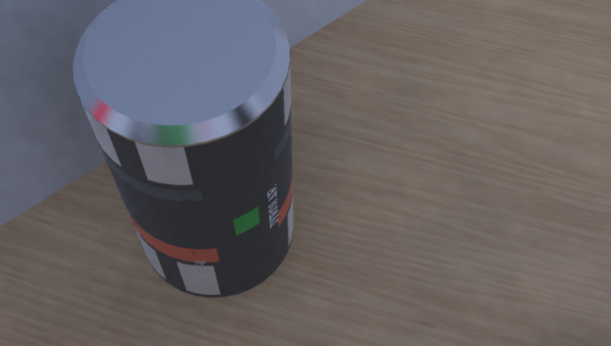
Camera-to-can at <195, 134> range, in meters?

0.202 meters

Camera-to-point <220, 164> range, in meters?

0.215 meters

Camera-to-point <262, 273> range, in meters?

0.295 meters

Camera-to-point <86, 83> range, in meters?

0.210 meters

Camera-to-point <75, 130> range, in meters?

0.310 meters

Camera-to-point <189, 132> range, in meters?

0.202 meters

